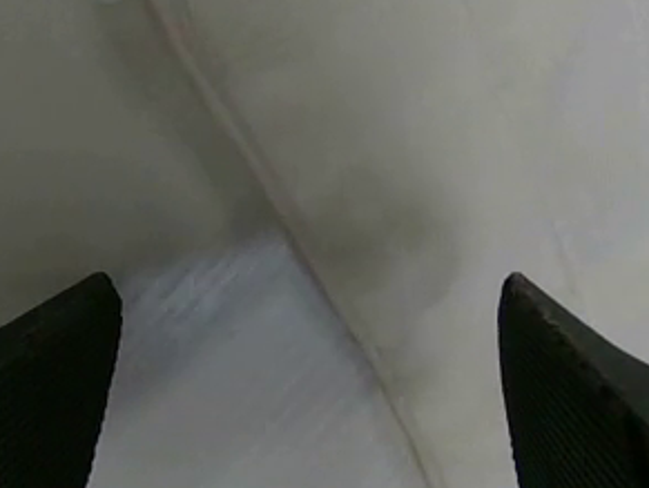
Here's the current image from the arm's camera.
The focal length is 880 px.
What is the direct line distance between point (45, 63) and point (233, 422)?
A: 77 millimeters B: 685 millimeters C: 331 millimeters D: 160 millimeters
A
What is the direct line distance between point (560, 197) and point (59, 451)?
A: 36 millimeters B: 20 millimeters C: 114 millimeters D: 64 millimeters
C
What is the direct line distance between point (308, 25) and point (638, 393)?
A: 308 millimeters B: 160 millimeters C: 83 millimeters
C
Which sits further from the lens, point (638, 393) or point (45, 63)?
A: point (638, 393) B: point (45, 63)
B
